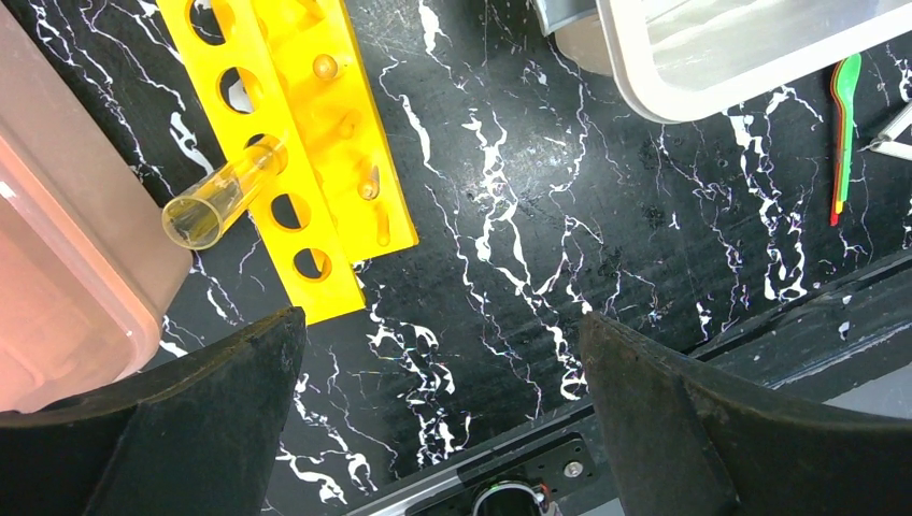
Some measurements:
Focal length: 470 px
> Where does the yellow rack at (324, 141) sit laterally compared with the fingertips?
Approximately 7.9 cm to the left.
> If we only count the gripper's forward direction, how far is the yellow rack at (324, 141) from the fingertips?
17.5 cm or so.
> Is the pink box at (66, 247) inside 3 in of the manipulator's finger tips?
no
